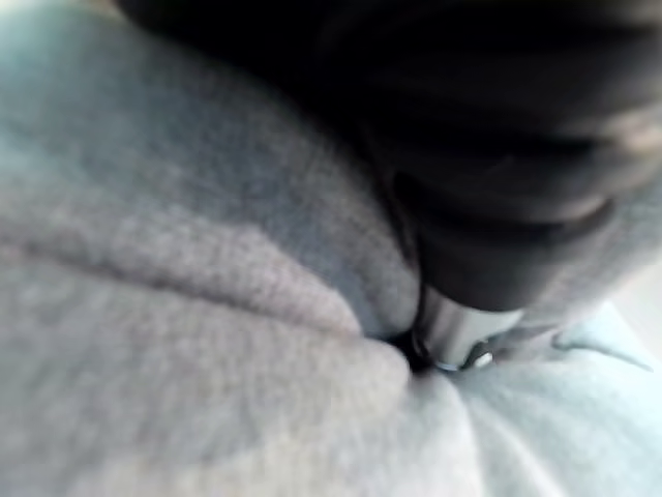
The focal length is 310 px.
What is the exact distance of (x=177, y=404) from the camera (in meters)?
0.067

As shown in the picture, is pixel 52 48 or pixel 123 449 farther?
pixel 52 48

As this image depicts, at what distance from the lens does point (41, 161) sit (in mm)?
76

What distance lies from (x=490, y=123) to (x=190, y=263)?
3.19 inches

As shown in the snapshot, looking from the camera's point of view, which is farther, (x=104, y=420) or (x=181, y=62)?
(x=181, y=62)

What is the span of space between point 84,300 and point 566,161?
0.103 m

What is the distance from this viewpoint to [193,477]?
66mm

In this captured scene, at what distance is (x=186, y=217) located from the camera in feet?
0.280

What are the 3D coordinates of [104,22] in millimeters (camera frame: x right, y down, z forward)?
(-60, -62, 80)

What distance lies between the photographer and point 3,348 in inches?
1.83

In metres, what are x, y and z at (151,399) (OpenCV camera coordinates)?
(-0.037, 0.028, 0.062)

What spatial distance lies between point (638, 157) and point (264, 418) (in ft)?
0.376

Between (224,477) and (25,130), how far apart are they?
9.8cm

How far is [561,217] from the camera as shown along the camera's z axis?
0.076 m

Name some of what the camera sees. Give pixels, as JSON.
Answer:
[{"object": "creased grey fabric", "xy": [207, 311]}]

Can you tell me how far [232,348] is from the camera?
85mm

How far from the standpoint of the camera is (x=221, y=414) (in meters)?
0.074

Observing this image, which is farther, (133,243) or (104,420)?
(133,243)
